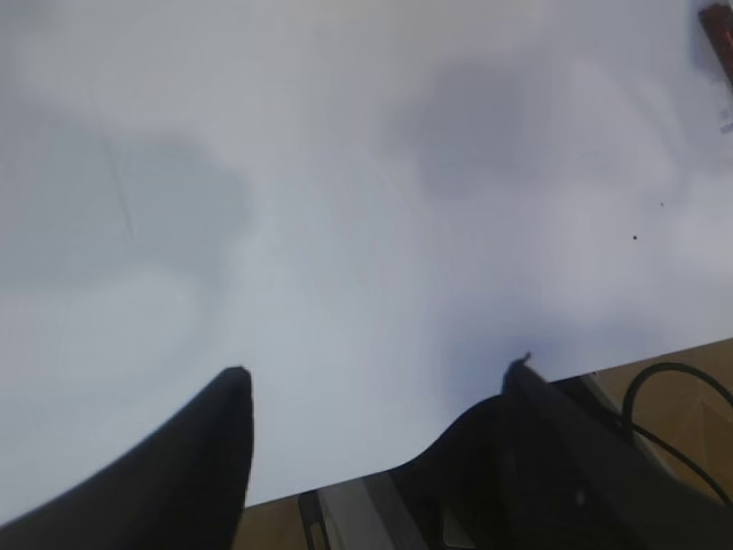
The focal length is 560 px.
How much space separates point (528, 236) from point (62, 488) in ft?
0.838

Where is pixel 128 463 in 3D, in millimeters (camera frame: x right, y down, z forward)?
(-34, 30, 82)

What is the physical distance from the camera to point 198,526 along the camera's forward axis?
0.290 ft

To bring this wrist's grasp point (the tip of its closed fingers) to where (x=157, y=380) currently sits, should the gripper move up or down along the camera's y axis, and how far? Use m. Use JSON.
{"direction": "down", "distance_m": 0.027}

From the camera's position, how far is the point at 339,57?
0.273m

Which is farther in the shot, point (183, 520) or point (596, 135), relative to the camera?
point (596, 135)

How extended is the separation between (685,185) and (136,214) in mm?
286

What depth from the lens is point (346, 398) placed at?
0.931ft

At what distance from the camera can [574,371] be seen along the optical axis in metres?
0.307

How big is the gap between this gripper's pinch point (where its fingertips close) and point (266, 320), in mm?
162

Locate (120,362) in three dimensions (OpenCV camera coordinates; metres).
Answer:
(-0.114, 0.049, 0.262)

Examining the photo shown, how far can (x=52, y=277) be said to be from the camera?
0.255m

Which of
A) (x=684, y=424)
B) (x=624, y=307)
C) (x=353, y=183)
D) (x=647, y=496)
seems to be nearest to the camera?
(x=647, y=496)

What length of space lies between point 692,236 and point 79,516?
0.329 meters

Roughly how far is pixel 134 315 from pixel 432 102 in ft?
0.578

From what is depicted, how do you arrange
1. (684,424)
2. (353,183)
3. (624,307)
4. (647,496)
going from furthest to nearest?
1. (684,424)
2. (624,307)
3. (353,183)
4. (647,496)

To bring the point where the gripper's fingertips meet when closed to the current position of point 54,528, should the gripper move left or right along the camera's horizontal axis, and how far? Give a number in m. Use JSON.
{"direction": "left", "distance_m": 0.038}

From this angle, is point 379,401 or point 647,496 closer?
point 647,496

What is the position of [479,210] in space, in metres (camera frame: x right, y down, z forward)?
(0.058, -0.024, 0.291)

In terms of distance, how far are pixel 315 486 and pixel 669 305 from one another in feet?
0.704

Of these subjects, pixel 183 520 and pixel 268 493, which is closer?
pixel 183 520

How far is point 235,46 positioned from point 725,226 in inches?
10.99

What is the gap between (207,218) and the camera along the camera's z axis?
0.266 meters

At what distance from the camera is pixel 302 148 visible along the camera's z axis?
27.2cm

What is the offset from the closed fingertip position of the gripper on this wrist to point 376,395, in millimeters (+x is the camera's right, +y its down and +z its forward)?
(3, 39, 166)

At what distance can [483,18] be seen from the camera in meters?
0.285

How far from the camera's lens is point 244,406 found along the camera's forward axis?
0.112m
